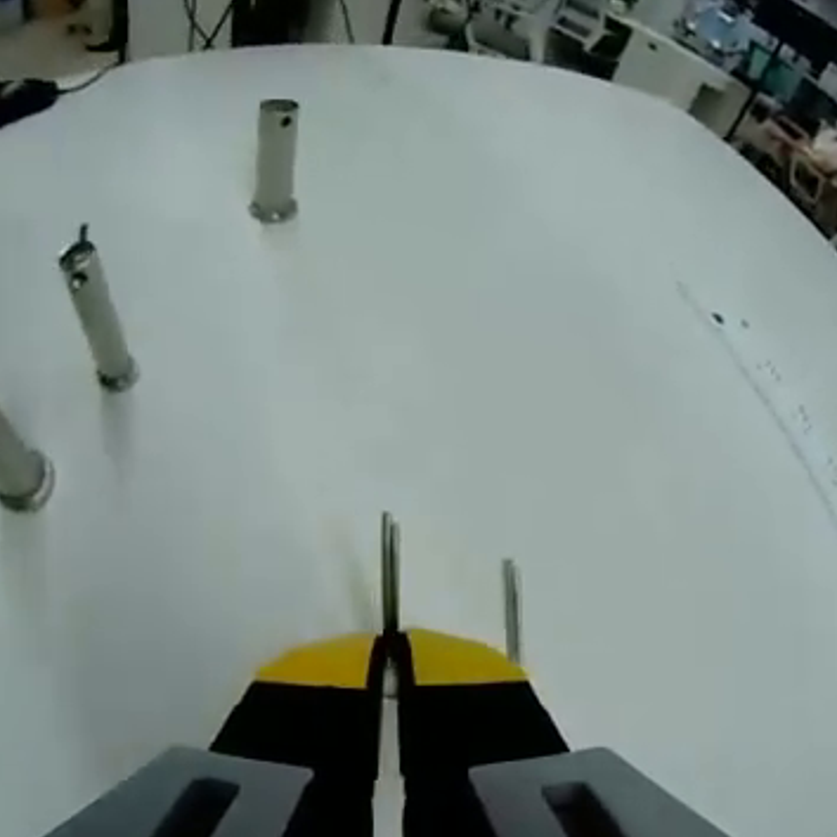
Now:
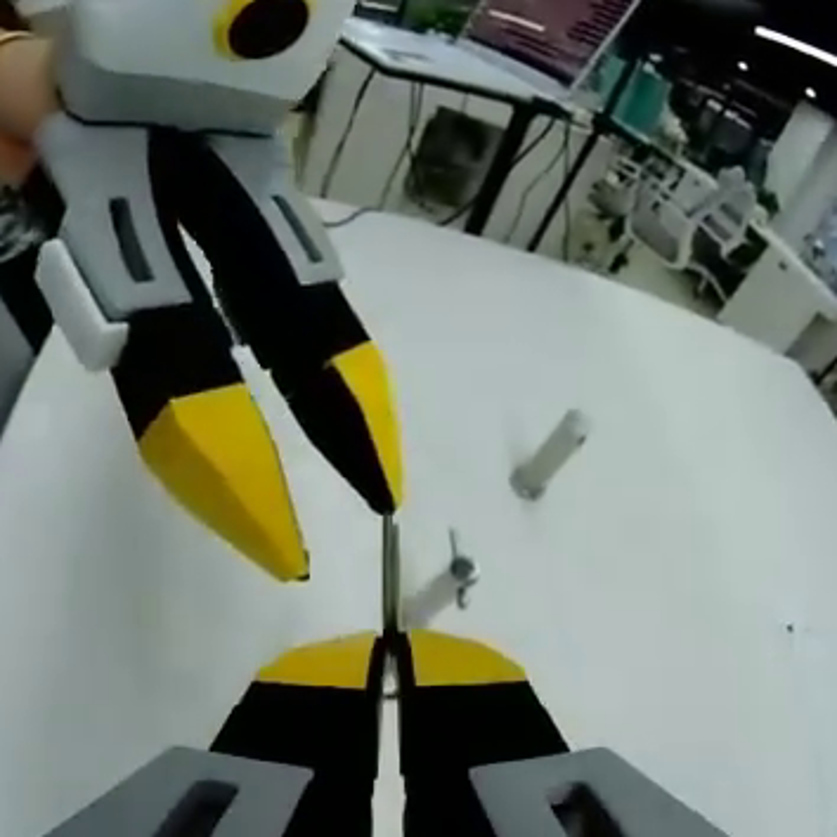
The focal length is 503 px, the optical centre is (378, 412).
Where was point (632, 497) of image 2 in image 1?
[433, 197]
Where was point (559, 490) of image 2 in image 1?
[322, 204]
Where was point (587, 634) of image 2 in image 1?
[380, 338]
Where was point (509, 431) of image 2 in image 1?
[255, 170]
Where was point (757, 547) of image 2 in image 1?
[641, 236]
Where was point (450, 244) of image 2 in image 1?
[205, 58]
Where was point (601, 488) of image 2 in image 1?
[386, 194]
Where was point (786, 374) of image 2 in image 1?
[653, 107]
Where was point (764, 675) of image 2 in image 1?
[699, 371]
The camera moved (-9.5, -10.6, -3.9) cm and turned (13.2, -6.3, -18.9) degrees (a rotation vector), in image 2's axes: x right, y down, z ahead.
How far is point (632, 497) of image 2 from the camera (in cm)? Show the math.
Same point in image 1: (433, 197)
Lens distortion: too large to triangulate
Depth ≈ 34.0 cm
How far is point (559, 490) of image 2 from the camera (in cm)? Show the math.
Same point in image 1: (322, 204)
Lens distortion: too large to triangulate
Depth ≈ 32.3 cm
